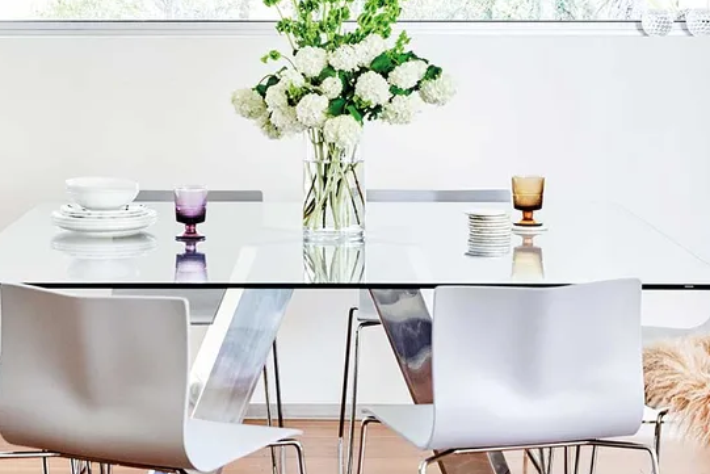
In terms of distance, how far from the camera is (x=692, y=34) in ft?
15.4

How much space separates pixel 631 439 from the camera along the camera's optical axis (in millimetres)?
4569

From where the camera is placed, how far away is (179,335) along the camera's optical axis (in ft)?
8.20

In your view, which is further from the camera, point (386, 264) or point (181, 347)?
point (386, 264)

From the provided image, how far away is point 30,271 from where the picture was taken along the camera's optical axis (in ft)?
9.51

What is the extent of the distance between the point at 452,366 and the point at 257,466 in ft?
5.59

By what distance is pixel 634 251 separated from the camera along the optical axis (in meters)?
3.24

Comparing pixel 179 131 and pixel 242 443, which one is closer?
pixel 242 443

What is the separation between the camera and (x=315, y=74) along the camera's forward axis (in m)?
3.23

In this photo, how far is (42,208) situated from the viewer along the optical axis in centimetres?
397

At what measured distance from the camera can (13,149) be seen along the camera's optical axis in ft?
15.4

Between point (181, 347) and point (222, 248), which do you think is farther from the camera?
point (222, 248)

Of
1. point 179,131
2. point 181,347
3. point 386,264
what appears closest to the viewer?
point 181,347

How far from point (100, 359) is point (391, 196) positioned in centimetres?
205

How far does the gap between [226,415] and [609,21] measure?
2.26 metres

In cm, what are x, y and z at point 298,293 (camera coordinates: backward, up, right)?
(-473, -19, -19)

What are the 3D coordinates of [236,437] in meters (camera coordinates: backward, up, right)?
(-2.77, -0.41, -0.24)

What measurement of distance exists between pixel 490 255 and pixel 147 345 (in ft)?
3.17

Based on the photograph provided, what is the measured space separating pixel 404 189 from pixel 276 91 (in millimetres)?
1399

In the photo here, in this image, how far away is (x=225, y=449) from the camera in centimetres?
268

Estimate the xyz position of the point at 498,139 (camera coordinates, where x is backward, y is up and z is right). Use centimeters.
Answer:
(-472, 33, 49)

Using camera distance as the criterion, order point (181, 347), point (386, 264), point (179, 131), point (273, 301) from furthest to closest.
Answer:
point (179, 131), point (273, 301), point (386, 264), point (181, 347)

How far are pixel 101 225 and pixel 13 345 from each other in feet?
2.70
